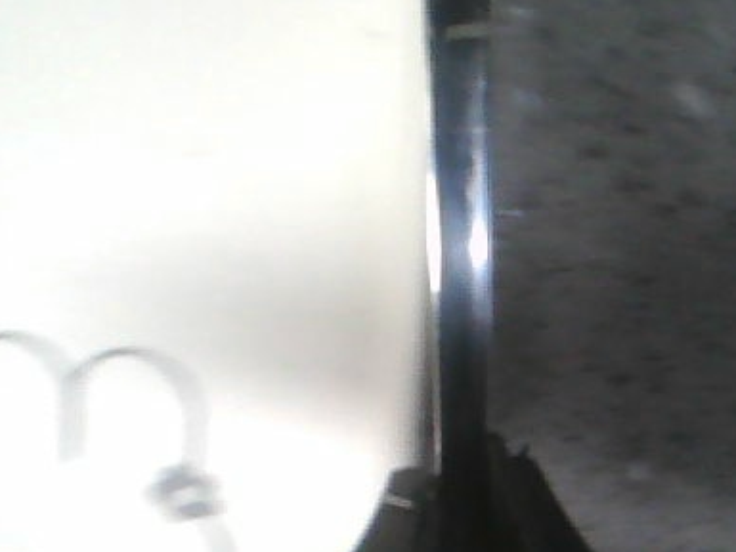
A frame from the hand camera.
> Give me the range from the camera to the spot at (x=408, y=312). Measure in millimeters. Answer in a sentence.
Looking through the camera, the spot at (x=408, y=312) is about 163 millimeters away.
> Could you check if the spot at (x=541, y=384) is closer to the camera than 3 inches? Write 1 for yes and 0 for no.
0
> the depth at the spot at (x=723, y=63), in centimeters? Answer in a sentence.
From where the picture was taken, the spot at (x=723, y=63) is about 15.4 centimeters away.
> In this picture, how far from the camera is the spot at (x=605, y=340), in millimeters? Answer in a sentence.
Seen from the camera, the spot at (x=605, y=340) lies at a depth of 166 millimeters.
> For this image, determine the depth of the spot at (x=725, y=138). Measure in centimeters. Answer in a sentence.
From where the picture was taken, the spot at (x=725, y=138) is about 15.7 centimeters away.
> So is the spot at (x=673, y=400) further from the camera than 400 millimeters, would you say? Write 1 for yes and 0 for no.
0
